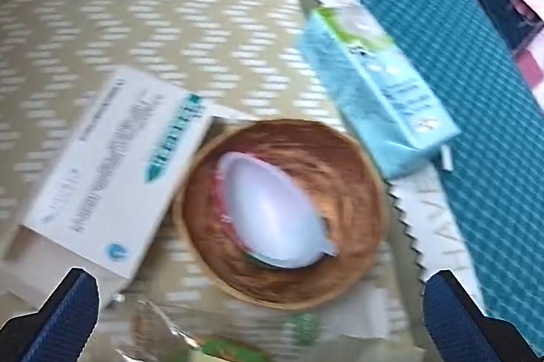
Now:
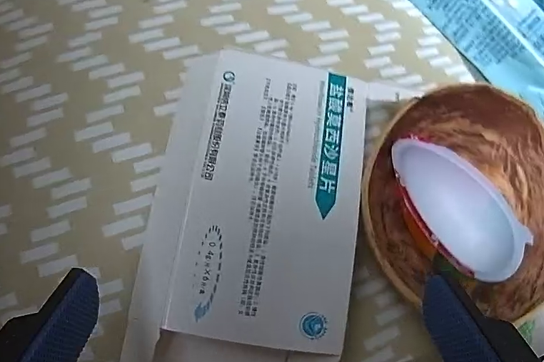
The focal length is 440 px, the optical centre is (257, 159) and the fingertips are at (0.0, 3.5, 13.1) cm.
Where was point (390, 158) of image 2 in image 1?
[221, 162]
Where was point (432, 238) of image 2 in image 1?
[241, 231]
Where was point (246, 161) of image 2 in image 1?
[109, 135]
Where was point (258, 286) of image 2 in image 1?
[88, 214]
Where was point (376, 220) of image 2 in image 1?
[196, 203]
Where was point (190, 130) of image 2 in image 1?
[93, 117]
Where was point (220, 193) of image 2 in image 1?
[86, 151]
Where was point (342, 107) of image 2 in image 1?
[190, 116]
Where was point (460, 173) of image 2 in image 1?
[284, 189]
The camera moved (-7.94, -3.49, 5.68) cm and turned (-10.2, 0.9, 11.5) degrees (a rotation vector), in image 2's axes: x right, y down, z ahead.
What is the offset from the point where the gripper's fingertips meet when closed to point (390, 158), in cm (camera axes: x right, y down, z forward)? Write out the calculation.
Same point in image 1: (221, 162)
Lens distortion: small
With the camera's turn undone = (221, 162) rotated by (10.2, -0.9, -11.5) degrees = (207, 91)
Shift in x = 207 - 390 = -183 px
Pixels from centre = 207 - 257 = -50 px
Depth = (focal length * move right - pixels from centre * move ahead) / shift = (440 * (-7.94) - (-50) * 5.68) / (-183) = (-3493.6 - (-284)) / (-183) = -3209.6 / (-183) = 17.5 cm
Right of the camera ~ 5.5 cm
Down from the camera ~ 0.0 cm
Offset = (right, down, depth) - fingertips = (5.5, 0.0, 17.5) - (0.0, 3.5, 13.1) = (5.5, -3.5, 4.4) cm
Is that point where the fingertips would close? no
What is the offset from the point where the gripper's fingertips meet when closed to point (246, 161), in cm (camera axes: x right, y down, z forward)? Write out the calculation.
Same point in image 1: (109, 135)
Lens distortion: small
With the camera's turn undone = (109, 135) rotated by (10.2, -0.9, -11.5) degrees = (88, 87)
Shift in x = 88 - 246 = -158 px
Pixels from centre = 88 - 257 = -169 px
Depth = (focal length * move right - pixels from centre * move ahead) / shift = (440 * (-7.94) - (-169) * 5.68) / (-158) = (-3493.6 - (-959.92)) / (-158) = -2533.68 / (-158) = 16.0 cm
Right of the camera = (x - centre x) * depth / focal length = (246 - 257) * 16.0 / 440 = -0.4 cm
Down from the camera = (y - centre y) * depth / focal length = (161 - 159) * 16.0 / 440 = 0.1 cm
Offset = (right, down, depth) - fingertips = (-0.4, 0.1, 16.0) - (0.0, 3.5, 13.1) = (-0.4, -3.4, 2.9) cm
Is that point where the fingertips would close? no
